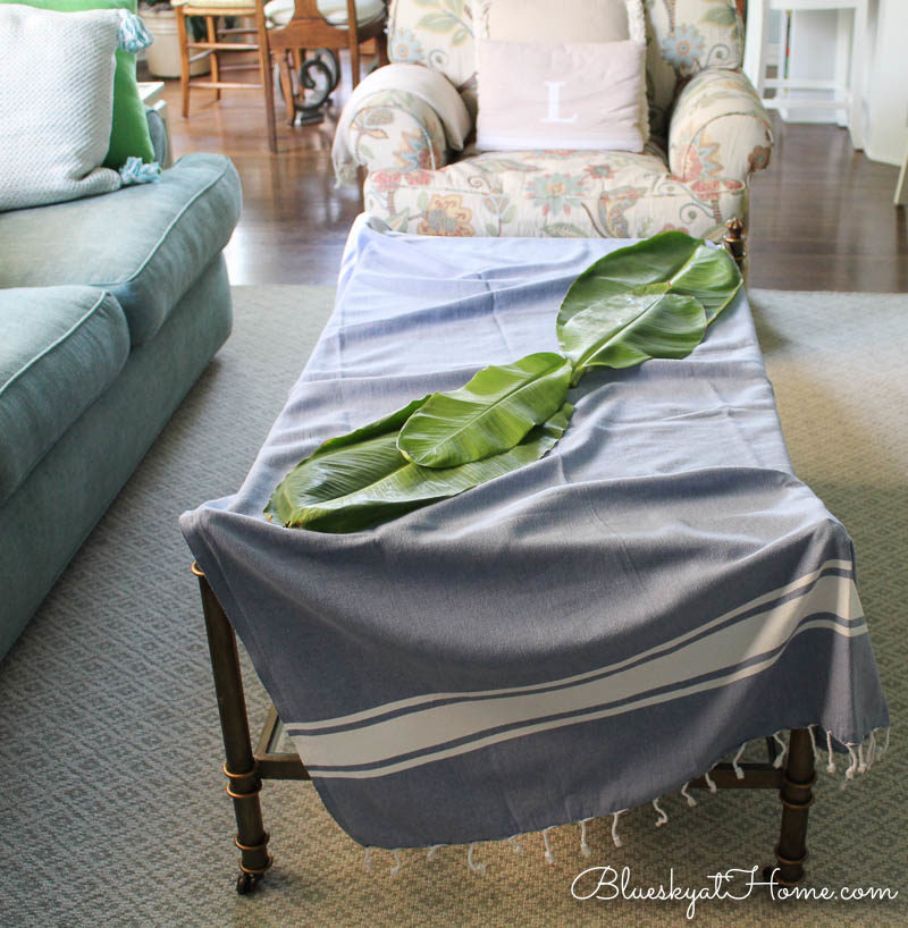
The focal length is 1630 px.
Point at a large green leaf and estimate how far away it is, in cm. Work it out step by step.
Pixel: (388, 478)
Edge pixels: (266, 507), (565, 428)
Apparent size = sqrt((565 - 266)**2 + (507 - 428)**2) = 309 px
Actual size ~ 36.4 cm
Depth = focal length * actual size / apparent size = 1630 * 36.4 / 309 = 192.0 cm
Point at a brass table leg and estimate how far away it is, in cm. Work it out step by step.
Pixel: (235, 741)
Edge pixels: (196, 564), (253, 888)
Apparent size = sqrt((253 - 196)**2 + (888 - 564)**2) = 329 px
Actual size ~ 38.9 cm
Depth = focal length * actual size / apparent size = 1630 * 38.9 / 329 = 192.7 cm
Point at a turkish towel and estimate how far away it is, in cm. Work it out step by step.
Pixel: (538, 567)
Edge pixels: (203, 505), (867, 647)
Apparent size = sqrt((867 - 203)**2 + (647 - 505)**2) = 679 px
Actual size ~ 76.2 cm
Depth = focal length * actual size / apparent size = 1630 * 76.2 / 679 = 182.9 cm
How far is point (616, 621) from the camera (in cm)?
178.0
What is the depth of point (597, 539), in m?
1.796
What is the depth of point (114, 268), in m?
2.794
